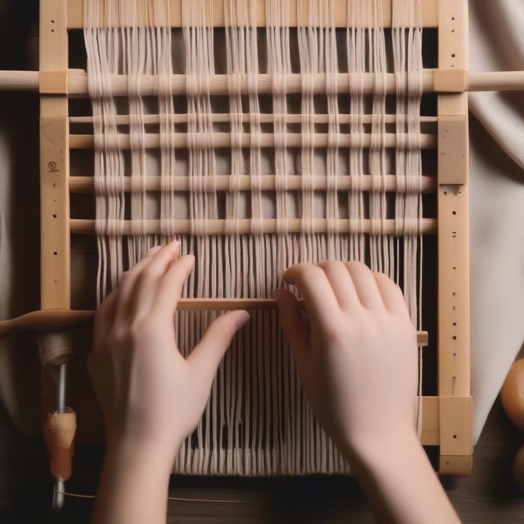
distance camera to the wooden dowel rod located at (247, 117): 617 mm
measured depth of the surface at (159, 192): 628 mm
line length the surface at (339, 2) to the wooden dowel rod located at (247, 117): 136 mm
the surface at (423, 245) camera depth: 646 mm
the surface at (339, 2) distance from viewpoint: 626 mm
